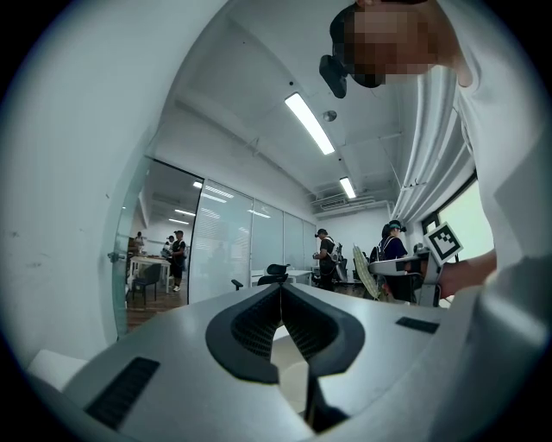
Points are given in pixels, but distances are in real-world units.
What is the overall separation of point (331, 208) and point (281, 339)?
4.747 metres

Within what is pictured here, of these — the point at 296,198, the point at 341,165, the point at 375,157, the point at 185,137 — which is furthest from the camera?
the point at 296,198

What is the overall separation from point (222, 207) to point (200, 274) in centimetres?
119.9

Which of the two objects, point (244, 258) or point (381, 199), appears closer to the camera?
point (244, 258)

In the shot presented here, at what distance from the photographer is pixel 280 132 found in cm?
235.4

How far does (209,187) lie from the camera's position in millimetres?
2087

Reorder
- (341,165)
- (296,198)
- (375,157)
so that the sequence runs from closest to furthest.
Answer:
(375,157), (341,165), (296,198)

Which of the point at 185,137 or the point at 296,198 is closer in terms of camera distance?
the point at 185,137

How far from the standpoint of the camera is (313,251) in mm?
4646

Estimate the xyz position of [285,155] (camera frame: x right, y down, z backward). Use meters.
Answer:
(0.203, -1.576, -3.012)

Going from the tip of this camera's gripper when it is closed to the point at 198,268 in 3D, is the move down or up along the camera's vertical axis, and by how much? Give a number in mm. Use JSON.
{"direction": "down", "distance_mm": 696}

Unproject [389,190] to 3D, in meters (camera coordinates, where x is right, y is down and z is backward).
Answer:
(3.720, -0.982, -3.506)

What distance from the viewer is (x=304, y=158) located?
3053 mm

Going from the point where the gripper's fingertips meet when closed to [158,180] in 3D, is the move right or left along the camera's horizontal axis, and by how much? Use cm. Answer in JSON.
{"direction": "left", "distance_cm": 186.7}

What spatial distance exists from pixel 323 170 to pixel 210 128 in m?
3.004

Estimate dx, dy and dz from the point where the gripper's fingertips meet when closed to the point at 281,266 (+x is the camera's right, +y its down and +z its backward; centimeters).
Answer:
(4.2, 53.8, -148.8)

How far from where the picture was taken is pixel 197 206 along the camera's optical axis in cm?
189.4

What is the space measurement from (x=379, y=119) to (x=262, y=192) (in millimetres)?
2876

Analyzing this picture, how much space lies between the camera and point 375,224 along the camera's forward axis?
3.836 meters

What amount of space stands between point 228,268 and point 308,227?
3213 mm

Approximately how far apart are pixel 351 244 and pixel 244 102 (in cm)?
490.8

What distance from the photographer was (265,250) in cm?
287.2

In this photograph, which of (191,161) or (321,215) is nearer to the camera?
(191,161)

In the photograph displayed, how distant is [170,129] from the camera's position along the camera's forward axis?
153.3cm

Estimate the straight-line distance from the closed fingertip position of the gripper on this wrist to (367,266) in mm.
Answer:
230

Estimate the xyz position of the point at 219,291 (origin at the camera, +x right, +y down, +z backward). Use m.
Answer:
(-0.975, 1.203, -1.920)

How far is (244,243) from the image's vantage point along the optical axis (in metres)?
2.488
